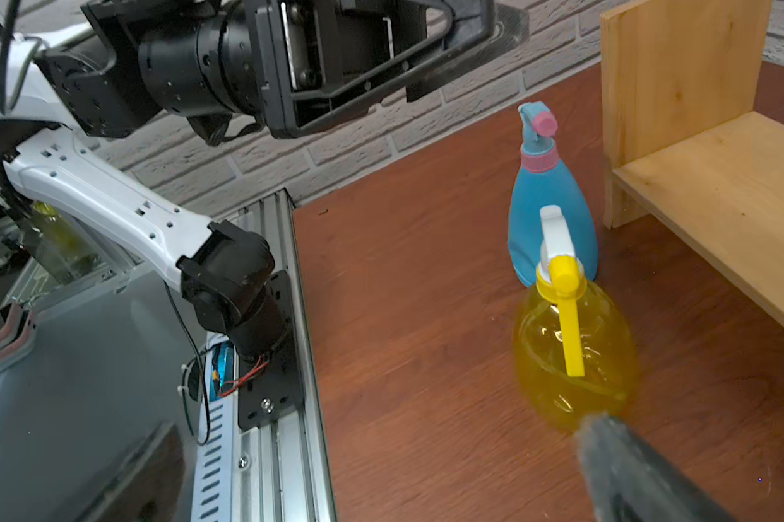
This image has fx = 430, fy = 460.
[request] How far from the tips of my gripper is the light-blue bottle near 545,184?
A) 32.0 cm
B) 7.5 cm
C) 15.5 cm
[reply] A
